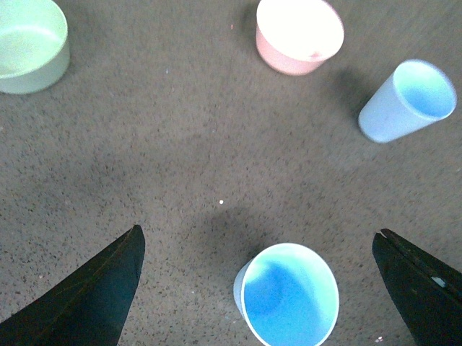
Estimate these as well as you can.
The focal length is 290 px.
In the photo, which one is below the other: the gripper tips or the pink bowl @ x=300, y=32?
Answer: the gripper tips
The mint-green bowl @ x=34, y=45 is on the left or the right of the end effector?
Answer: left
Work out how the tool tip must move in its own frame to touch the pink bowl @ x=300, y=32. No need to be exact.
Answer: right by 93 mm, up by 43 mm, forward by 386 mm
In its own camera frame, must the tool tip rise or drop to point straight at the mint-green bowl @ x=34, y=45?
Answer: up
